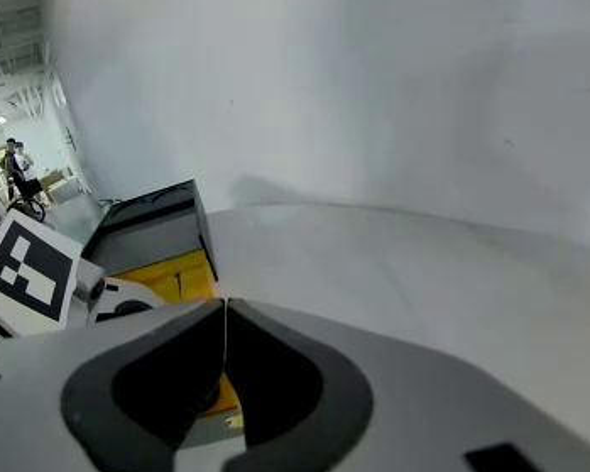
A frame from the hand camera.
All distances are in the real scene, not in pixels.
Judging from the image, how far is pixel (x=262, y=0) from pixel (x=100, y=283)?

49.0 centimetres

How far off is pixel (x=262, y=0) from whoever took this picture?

32.7 centimetres

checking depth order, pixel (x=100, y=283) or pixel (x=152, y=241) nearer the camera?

pixel (x=100, y=283)

